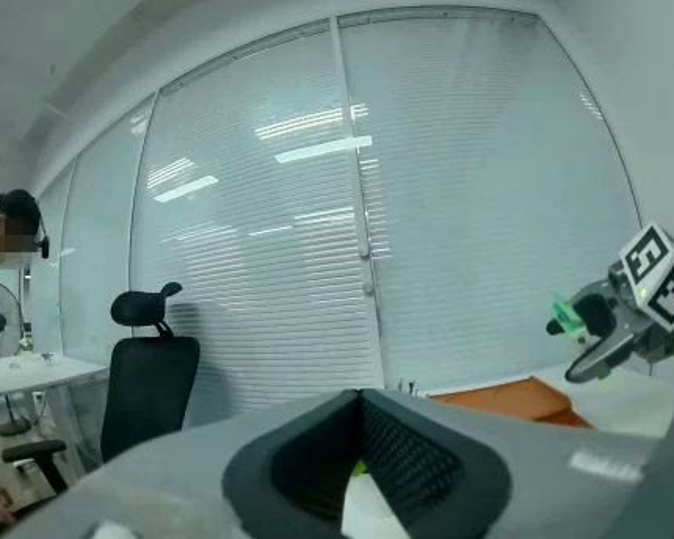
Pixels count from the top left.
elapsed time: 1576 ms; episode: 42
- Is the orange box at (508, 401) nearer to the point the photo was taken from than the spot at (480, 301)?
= Yes.
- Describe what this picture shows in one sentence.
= A wide-angle view from a gripper shows an office with glass panels and blinds, a black chair on the left, an orange-brown object on a white surface, and another gripper with printed markers on the right.
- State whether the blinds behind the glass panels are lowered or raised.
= Lowered
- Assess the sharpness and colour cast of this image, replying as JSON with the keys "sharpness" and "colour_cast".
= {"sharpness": "somewhat soft", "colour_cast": "cool, slightly green-blue"}
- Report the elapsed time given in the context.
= The elapsed time is 1576 ms.
